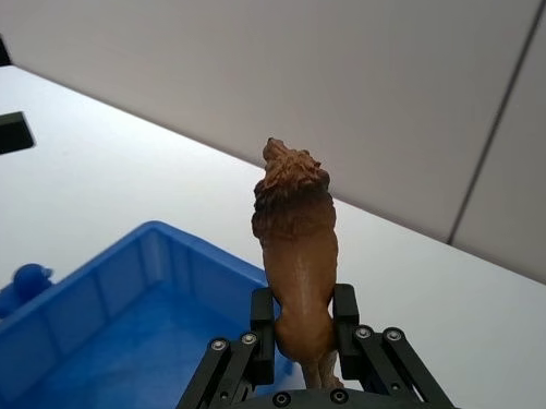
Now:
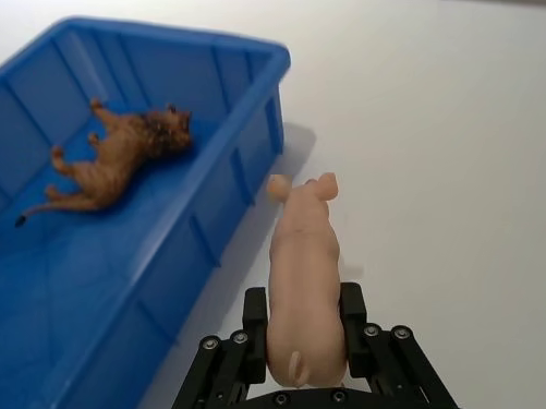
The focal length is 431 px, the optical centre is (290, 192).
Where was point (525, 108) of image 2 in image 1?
[498, 379]
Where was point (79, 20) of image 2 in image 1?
[160, 225]
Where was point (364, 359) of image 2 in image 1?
on the gripper
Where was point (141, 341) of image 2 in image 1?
out of view
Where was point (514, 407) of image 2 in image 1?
out of view
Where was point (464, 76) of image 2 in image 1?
[453, 332]
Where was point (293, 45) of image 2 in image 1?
hidden
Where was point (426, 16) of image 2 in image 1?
[432, 261]
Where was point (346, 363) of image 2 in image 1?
on the gripper
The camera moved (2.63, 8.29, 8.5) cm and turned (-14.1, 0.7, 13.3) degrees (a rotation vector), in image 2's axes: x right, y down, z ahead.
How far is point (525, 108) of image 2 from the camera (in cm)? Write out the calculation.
In image 1: (498, 379)
Lens distortion: small
Corrected for the turn = (498, 379) rotated by (14.1, -0.7, -13.3) degrees = (503, 216)
Shift in y = 216 - 108 = 108 px
Pixels from centre = 216 - 192 = 24 px
Depth = (focal length * move down - pixels from centre * move ahead) / shift = (431 * 8.29 - 24 * 8.5) / 108 = (3572.99 - 204) / 108 = 3368.99 / 108 = 31.2 cm
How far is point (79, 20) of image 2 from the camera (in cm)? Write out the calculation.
In image 1: (160, 225)
Lens distortion: small
Corrected for the turn = (160, 225) rotated by (14.1, -0.7, -13.3) degrees = (153, 149)
Shift in y = 149 - 20 = 129 px
Pixels from centre = 149 - 192 = -43 px
Depth = (focal length * move down - pixels from centre * move ahead) / shift = (431 * 8.29 - (-43) * 8.5) / 129 = (3572.99 - (-365.5)) / 129 = 3938.49 / 129 = 30.5 cm
